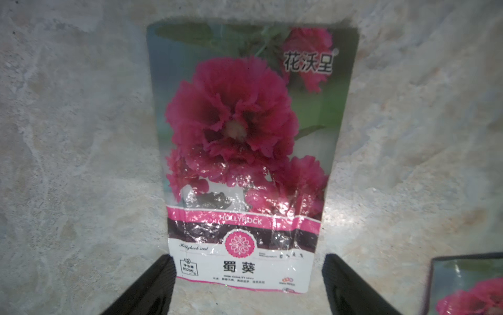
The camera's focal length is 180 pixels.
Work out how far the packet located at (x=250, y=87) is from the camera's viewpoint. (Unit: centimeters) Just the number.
10.4

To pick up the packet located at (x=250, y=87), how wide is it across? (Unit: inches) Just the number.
4.6

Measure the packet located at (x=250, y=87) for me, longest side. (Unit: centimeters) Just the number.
18.4

